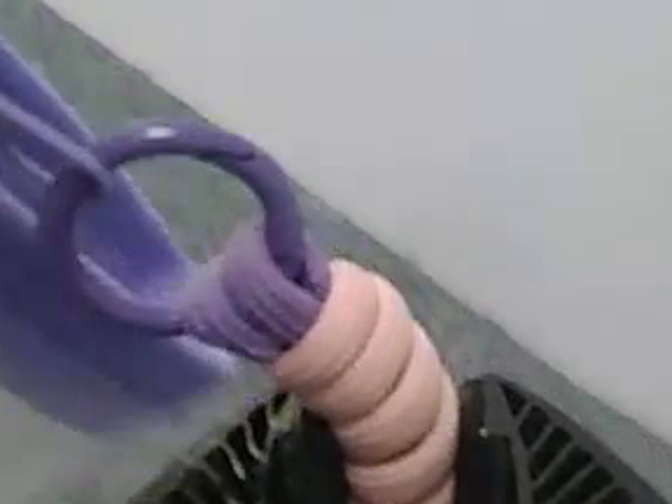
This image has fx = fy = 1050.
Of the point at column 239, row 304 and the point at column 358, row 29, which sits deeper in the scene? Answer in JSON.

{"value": "point at column 358, row 29"}

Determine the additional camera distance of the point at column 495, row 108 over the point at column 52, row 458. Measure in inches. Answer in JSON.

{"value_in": 5}

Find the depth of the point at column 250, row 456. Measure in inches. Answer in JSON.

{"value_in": 4}

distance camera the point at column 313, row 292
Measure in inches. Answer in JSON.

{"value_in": 4}

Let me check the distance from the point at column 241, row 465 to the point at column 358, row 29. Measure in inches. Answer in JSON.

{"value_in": 15}

